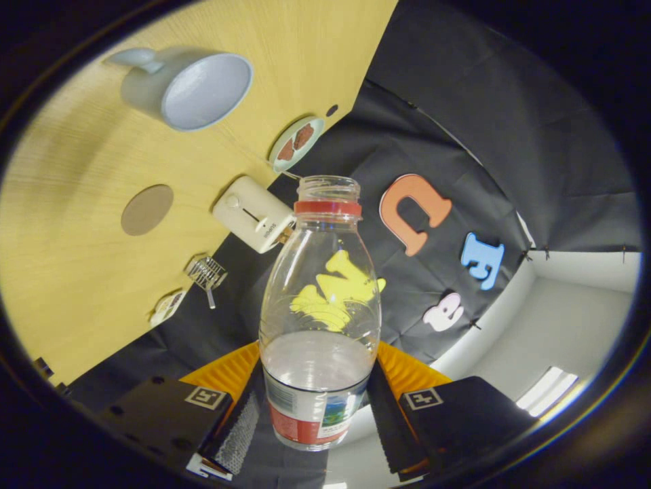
Tell me which of the bottle @ (321, 305) and the surface at (439, 325) sits nearer to the lens. bottle @ (321, 305)
Depth reading at the surface at (454, 278) (cm)? Round it. Just the number. 95
Less than 10 cm from the camera: is that where the surface at (255, 103) is? No
Ranking the surface at (299, 233) and the surface at (483, 272) by distance from the camera, which comes out farther? surface at (483, 272)
what's the real distance the bottle @ (321, 305) to the surface at (439, 325)
Answer in cm. Round it. Just the number. 121
Give an estimate of the distance between the surface at (299, 233) and the surface at (454, 278). Answer in cm. Round it. Just the number. 109
Guess how far the surface at (242, 164) is from the lens. Answer in cm. Round it. Just the number. 43
What's the depth of the surface at (240, 373) in this frame (cm)? Round it. Just the number. 9
